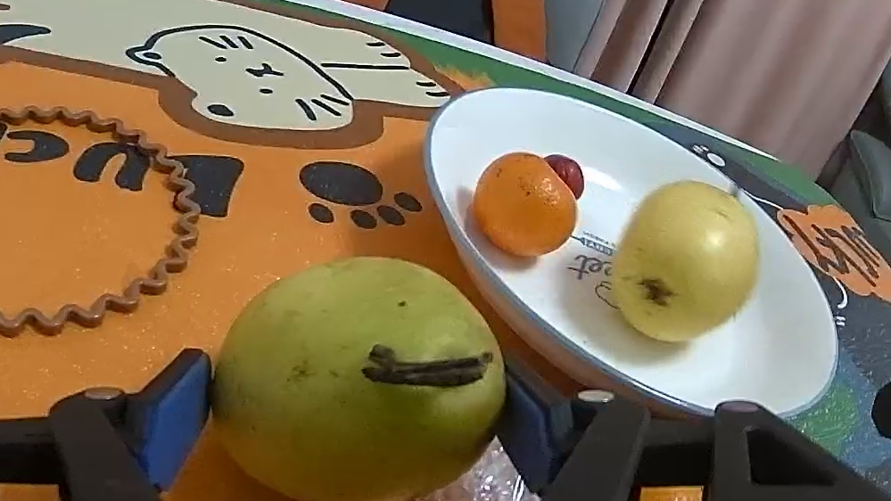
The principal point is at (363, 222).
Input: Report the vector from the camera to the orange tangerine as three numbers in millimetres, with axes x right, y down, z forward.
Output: 66, -1, 248
